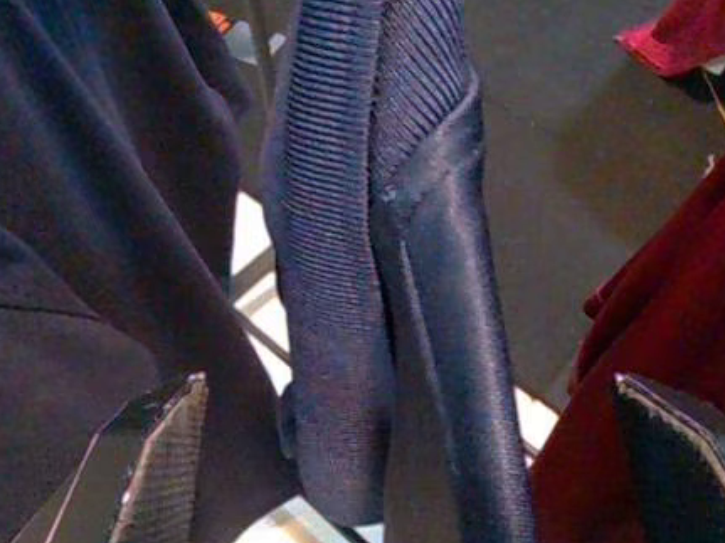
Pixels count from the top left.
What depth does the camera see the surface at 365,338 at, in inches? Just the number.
4.4
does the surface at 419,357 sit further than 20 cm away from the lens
nope
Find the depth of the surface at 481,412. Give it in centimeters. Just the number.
8.9
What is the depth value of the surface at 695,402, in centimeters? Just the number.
9.5
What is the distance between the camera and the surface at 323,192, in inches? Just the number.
4.3
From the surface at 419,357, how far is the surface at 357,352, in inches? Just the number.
0.9
